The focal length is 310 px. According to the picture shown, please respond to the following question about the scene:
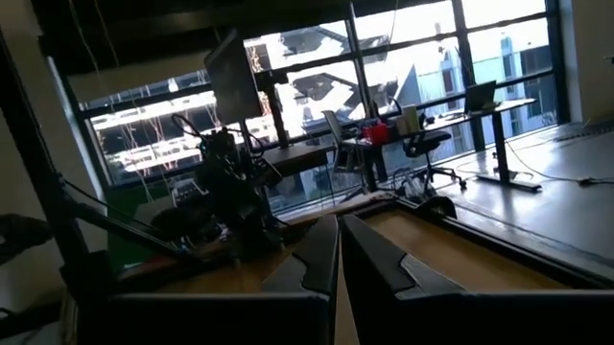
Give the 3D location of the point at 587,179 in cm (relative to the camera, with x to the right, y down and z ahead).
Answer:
(242.2, 4.7, 270.3)

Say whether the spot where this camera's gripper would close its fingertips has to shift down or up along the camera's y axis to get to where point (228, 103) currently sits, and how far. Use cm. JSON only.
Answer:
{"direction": "up", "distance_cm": 29.7}

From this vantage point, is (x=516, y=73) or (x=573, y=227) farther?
(x=516, y=73)

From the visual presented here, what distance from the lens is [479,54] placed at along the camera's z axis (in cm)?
380.2

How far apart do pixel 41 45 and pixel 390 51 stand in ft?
10.968

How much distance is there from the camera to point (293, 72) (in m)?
3.318

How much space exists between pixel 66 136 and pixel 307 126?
86.39 inches

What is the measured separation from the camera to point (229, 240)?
2.550ft

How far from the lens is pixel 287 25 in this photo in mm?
3156

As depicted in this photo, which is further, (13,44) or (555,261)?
(13,44)

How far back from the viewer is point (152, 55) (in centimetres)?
287.1

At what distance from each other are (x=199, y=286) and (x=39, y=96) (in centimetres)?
278.0

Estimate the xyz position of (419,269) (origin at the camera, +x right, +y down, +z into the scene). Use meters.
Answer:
(0.023, 0.020, 0.066)

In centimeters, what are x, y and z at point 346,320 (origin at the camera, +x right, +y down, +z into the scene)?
(4.9, 20.4, 43.1)

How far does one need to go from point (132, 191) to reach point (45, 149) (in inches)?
97.23

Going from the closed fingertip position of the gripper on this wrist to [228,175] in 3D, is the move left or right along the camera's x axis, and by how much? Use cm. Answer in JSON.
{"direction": "left", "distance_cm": 16.1}

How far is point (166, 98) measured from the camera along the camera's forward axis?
2984 mm

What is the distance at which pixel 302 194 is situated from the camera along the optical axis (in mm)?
3483

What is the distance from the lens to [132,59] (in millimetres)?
2839

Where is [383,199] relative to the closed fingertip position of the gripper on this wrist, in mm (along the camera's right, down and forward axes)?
(182, 50, 729)

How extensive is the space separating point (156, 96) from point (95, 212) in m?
2.684

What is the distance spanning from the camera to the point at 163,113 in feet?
9.911

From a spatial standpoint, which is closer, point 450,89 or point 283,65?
point 283,65

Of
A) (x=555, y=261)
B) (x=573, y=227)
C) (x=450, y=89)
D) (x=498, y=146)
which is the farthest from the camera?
(x=450, y=89)

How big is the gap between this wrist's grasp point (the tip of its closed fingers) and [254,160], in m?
0.483

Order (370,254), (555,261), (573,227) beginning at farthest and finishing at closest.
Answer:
(573,227) > (555,261) > (370,254)

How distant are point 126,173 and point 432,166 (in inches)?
131.26
